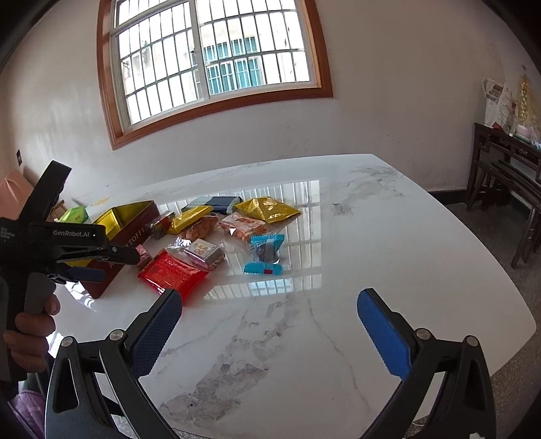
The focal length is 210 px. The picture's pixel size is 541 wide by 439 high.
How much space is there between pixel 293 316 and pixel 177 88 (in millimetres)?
1580

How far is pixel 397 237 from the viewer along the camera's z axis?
0.250m

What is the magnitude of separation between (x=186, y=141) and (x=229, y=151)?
0.928ft

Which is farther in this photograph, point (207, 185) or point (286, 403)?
point (207, 185)

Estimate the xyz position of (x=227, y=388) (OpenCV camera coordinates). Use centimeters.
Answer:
(-3.3, 12.7, 12.8)

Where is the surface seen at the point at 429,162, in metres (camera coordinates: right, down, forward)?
(1.224, -0.515, 1.178)

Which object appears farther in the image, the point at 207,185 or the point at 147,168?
the point at 147,168

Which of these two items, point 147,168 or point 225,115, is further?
point 147,168

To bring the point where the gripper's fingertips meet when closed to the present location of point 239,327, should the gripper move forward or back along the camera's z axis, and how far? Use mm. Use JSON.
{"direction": "forward", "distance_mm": 50}

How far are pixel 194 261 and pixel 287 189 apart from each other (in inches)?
10.34

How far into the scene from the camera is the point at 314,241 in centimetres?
27.2

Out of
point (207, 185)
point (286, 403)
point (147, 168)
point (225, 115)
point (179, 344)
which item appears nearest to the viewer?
point (286, 403)

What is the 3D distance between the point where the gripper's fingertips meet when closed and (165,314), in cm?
6.8

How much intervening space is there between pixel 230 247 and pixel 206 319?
12.1 centimetres

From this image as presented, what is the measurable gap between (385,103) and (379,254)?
1281 mm

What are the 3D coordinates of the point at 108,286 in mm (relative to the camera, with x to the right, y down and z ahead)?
(-253, 89, 246)

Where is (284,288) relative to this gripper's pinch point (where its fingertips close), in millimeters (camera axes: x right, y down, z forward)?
(15, 26, 84)

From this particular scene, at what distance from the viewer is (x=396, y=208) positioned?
31.2cm

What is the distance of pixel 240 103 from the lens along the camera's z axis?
1.026 m

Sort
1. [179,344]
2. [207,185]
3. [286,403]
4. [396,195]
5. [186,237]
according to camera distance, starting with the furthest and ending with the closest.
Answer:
[207,185], [396,195], [186,237], [179,344], [286,403]

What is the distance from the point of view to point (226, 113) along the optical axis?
106.3 centimetres

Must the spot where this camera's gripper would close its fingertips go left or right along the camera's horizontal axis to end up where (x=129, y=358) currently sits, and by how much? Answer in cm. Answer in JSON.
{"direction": "left", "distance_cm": 5.2}

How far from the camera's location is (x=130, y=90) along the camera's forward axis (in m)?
1.064

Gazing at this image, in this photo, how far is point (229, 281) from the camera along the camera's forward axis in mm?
233

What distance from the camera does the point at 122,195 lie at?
2.308 ft

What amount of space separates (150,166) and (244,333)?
1397mm

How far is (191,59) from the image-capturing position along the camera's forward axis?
3.295 ft
